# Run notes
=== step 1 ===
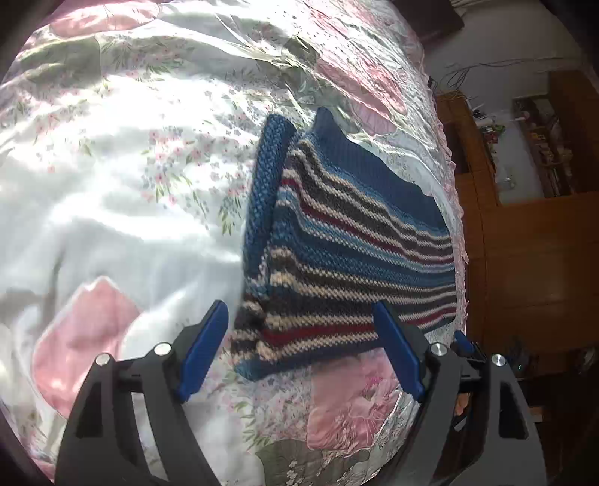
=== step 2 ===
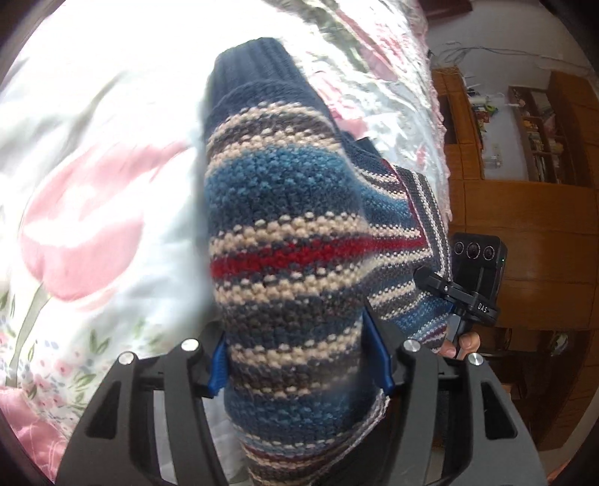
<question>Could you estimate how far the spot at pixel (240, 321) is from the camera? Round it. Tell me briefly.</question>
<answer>Roughly 9 centimeters.</answer>
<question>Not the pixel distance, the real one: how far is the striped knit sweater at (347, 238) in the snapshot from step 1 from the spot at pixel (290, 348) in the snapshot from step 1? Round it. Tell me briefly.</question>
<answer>About 13 centimeters.</answer>
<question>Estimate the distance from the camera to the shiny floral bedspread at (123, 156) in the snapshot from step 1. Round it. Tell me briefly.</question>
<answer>Roughly 11 centimeters.</answer>
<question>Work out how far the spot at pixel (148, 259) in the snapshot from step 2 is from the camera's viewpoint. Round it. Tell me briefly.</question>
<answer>Roughly 9 centimeters from the viewpoint.</answer>
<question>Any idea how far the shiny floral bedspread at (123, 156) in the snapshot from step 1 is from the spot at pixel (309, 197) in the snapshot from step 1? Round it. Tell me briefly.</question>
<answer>16 centimeters</answer>
